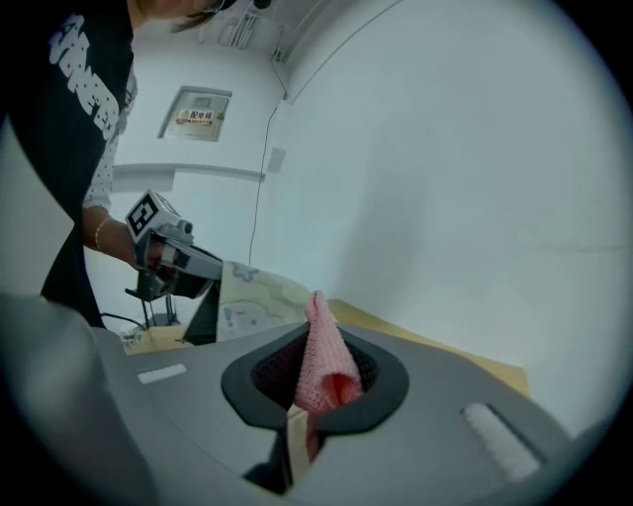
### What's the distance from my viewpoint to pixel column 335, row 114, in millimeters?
542 millimeters

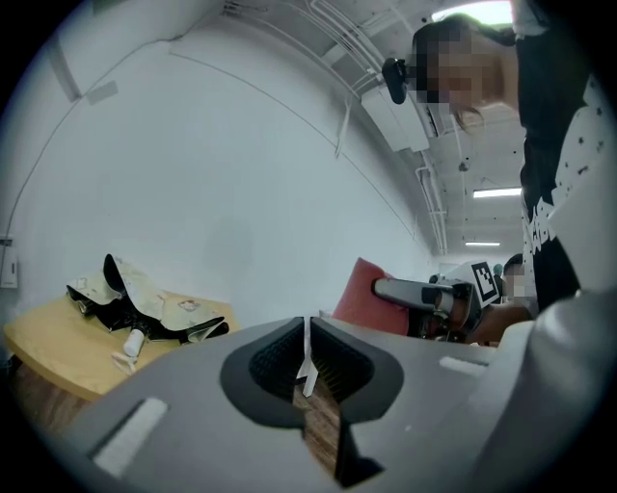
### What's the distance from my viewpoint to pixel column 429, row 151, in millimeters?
1665 millimeters

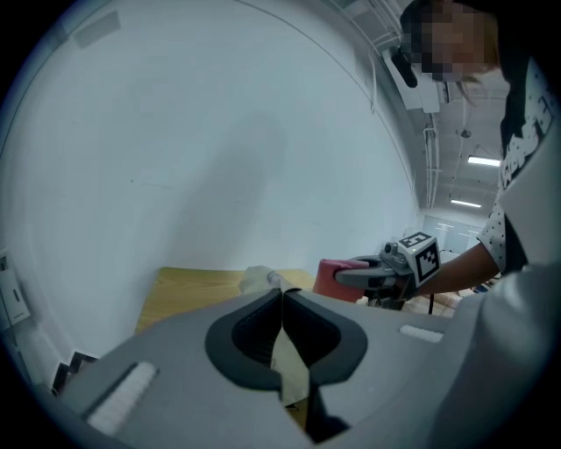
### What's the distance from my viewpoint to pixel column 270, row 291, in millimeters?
100 millimeters

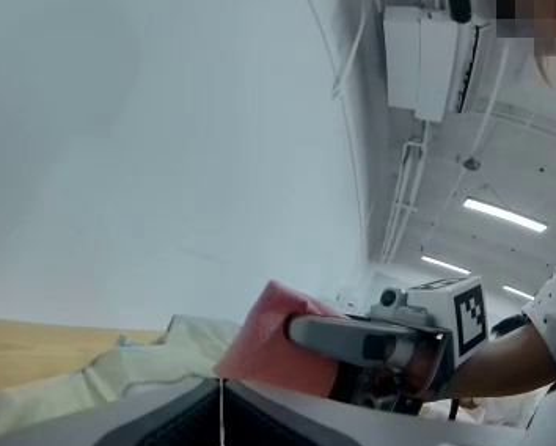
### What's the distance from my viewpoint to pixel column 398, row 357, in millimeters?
169 millimeters

